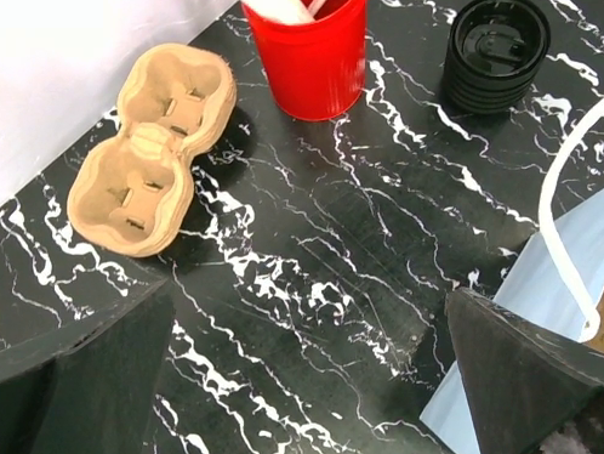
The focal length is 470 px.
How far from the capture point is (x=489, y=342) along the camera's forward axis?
0.373ft

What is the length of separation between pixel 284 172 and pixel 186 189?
109mm

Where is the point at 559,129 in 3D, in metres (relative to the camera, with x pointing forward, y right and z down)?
(0.483, 0.269, -0.102)

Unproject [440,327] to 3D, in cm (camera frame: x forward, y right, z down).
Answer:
(44.6, 13.3, 9.6)

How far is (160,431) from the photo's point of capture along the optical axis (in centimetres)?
45.0

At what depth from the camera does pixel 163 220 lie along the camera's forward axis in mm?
435

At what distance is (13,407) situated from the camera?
7.1cm

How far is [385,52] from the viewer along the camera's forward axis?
1.735 ft

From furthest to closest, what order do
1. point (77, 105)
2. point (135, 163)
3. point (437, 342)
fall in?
point (77, 105) > point (135, 163) > point (437, 342)

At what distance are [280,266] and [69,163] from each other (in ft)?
0.884

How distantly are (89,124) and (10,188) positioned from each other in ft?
0.358

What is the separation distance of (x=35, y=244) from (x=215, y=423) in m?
0.273

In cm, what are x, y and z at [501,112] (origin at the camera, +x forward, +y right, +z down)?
(49.5, 21.2, -12.2)

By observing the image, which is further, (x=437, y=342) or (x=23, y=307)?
(x=23, y=307)

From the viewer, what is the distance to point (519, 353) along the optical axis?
98mm

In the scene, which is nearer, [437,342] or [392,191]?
[437,342]

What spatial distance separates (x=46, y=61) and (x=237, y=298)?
28.5 cm

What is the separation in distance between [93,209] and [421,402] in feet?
1.180

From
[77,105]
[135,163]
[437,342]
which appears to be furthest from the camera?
[77,105]

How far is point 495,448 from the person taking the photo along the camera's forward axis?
110mm

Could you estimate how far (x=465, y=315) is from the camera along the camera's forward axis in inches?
5.24

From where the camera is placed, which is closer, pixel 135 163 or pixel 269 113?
pixel 135 163

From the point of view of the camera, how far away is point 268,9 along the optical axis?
376 millimetres
